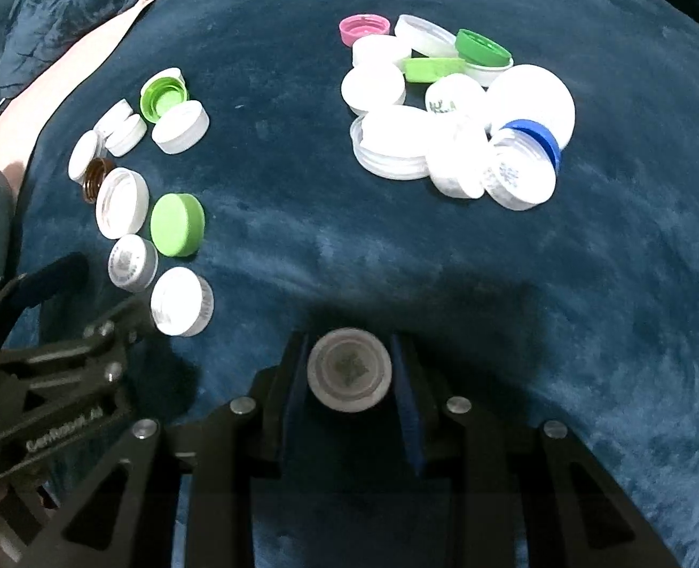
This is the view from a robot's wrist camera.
Where in the image do you see a round white plastic cap, and how far from the camera (in cm)? If it isn't there, say "absent".
[349, 377], 12 centimetres
Can you see the bottle caps?
yes
Please tell me the depth of point [174, 308] as seen from the camera. Measure in cm. Roughly is fine.
13 centimetres
Where in the image can you see the dark blue velvety cloth? If it isn't there, say "absent".
[457, 257]
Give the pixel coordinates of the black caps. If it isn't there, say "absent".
absent
What's the z-distance of point [105, 283] from the camera in cm? Roughly is fine.
16 centimetres
